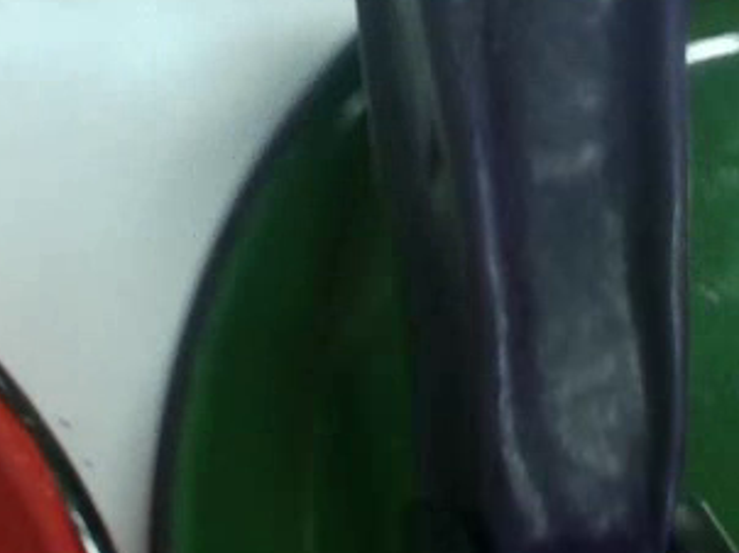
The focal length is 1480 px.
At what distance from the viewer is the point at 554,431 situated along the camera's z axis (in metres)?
0.161

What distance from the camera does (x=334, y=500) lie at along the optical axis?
0.789 ft

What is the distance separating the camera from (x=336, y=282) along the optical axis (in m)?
0.239

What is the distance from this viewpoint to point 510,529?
16.1cm

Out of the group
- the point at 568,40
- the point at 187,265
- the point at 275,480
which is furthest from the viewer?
the point at 187,265

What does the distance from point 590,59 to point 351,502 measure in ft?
0.350

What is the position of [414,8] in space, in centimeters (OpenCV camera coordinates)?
(0.5, -2.8, 15.8)

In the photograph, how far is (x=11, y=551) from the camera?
238mm

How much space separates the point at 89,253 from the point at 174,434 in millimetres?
54

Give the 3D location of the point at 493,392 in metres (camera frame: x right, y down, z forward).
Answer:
(0.013, 0.013, 0.161)

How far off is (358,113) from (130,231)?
0.189 ft

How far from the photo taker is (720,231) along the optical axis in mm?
252

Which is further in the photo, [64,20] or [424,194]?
[64,20]

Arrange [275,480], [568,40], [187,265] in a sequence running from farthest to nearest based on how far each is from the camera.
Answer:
[187,265] > [275,480] > [568,40]

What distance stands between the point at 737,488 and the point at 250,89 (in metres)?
0.111

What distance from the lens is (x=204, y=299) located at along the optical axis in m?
0.231

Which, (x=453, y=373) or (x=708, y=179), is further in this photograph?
(x=708, y=179)

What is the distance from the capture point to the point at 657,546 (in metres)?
0.164

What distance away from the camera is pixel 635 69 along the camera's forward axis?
0.522ft

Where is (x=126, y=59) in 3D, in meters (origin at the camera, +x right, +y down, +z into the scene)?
(-0.045, -0.041, 0.276)

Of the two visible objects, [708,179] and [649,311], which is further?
[708,179]

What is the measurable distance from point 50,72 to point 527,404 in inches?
5.87
